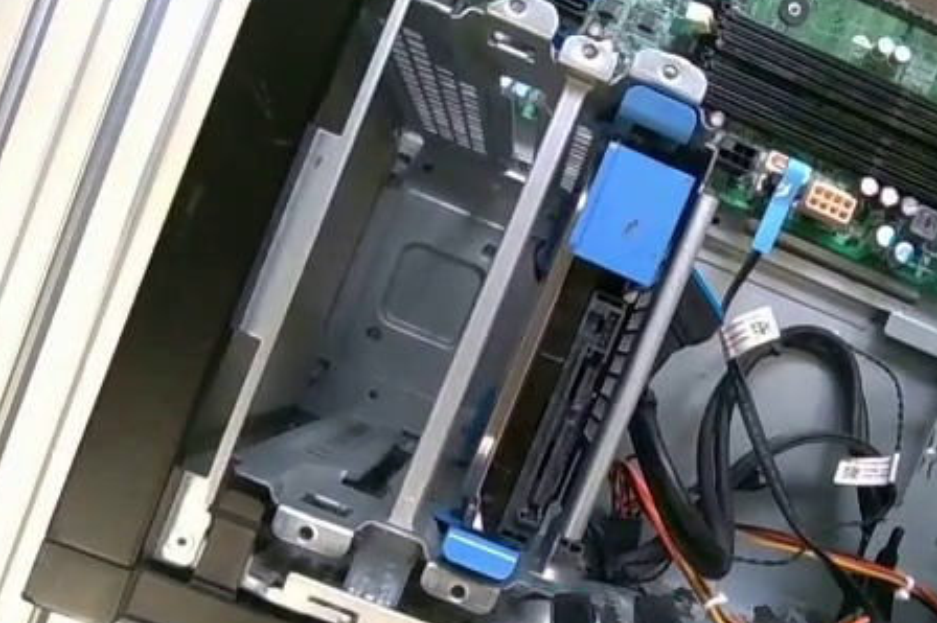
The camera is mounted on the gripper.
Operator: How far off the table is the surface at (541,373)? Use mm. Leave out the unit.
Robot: 152
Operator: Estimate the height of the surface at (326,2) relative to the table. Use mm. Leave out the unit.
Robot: 174
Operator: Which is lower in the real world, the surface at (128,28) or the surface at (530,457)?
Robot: surface at (128,28)
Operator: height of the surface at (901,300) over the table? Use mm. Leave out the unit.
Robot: 0
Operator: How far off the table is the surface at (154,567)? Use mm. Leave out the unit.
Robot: 170
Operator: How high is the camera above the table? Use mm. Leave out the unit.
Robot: 342
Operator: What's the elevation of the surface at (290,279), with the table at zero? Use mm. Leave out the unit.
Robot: 167
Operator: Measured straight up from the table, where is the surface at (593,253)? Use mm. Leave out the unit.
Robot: 157
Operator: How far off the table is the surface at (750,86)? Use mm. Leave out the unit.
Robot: 20
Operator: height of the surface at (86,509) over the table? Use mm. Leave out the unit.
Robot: 174
